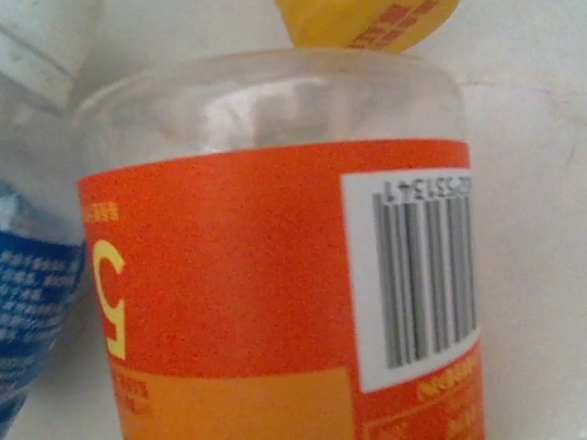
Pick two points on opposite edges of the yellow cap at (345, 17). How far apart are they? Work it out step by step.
Real span ≈ 2.8 cm
Edges: (282, 17), (448, 17)
Span in the image = 448 − 282 = 166 px
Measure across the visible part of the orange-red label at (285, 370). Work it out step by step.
Real span ≈ 5.0 cm
Edges: (114, 380), (479, 360)
Span in the image = √((479 − 114)² + (380 − 360)²) = 366 px
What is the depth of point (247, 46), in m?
0.11
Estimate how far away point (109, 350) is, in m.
0.07
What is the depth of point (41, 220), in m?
0.08
